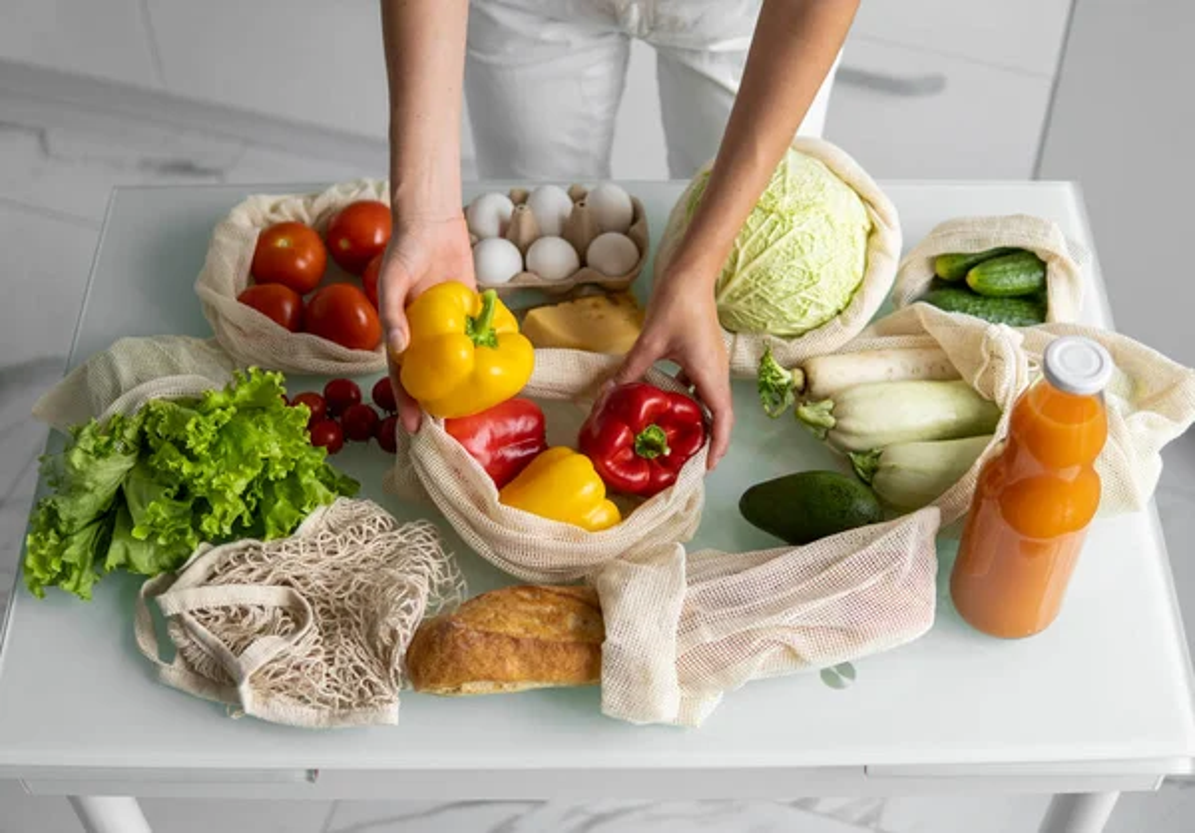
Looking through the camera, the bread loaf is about 4.6 feet away.
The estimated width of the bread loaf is 0.2 feet.
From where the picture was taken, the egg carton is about 5.6 feet away.
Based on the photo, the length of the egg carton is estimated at 0.5 feet.
